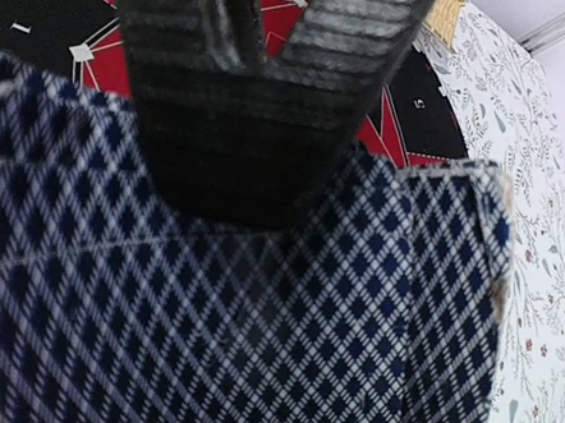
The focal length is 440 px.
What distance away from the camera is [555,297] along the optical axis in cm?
47.7

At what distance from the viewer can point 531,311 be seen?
0.436 metres

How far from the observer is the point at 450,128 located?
1.409ft

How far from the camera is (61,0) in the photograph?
24.5 cm

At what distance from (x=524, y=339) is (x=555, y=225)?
0.193 meters

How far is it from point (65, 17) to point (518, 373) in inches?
20.46

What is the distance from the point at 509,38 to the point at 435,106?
33.2 cm

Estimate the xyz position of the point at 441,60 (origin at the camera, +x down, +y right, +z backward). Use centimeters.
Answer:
(-17.5, 18.5, -46.4)

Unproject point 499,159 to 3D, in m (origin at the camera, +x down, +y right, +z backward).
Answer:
(-0.061, 0.258, -0.474)

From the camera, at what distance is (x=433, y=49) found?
0.463 metres

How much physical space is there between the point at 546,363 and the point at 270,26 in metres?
0.476

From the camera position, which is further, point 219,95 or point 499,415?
point 499,415

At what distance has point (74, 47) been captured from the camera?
24.4cm

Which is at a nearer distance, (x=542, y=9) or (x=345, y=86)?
(x=345, y=86)

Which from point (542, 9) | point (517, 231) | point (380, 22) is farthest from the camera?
point (542, 9)

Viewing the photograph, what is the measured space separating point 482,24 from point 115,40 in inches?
21.18

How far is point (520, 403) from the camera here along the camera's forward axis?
15.38 inches

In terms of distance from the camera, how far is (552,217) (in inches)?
20.50

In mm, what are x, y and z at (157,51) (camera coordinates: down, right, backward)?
(-15, -12, -39)

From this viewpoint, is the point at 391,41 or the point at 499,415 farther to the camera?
the point at 499,415

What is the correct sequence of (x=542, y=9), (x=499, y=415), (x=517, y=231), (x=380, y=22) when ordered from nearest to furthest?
1. (x=380, y=22)
2. (x=499, y=415)
3. (x=517, y=231)
4. (x=542, y=9)

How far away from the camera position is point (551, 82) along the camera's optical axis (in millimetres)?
646

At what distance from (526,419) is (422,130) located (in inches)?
13.19
